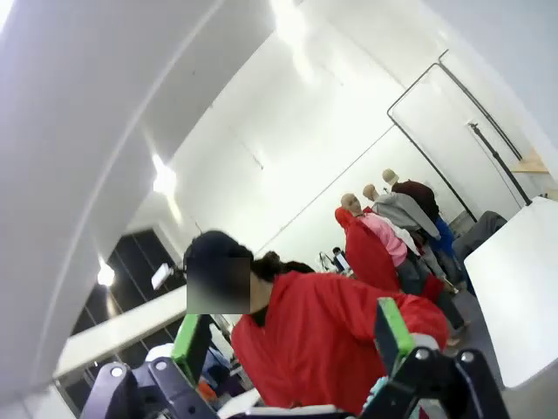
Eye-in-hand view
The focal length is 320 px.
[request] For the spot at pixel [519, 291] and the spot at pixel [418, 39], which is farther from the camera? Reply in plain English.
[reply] The spot at pixel [418, 39].
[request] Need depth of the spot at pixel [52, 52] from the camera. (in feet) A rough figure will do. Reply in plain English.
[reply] The spot at pixel [52, 52] sits about 3 feet away.
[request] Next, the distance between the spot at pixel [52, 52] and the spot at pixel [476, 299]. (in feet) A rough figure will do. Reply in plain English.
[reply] ~12 feet
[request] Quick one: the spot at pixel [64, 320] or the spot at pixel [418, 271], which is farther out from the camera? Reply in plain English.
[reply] It would be the spot at pixel [64, 320].
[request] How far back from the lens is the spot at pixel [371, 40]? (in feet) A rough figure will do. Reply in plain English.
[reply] That's 18 feet.
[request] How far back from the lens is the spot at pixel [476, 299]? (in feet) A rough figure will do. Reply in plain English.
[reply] Estimated at 8 feet.
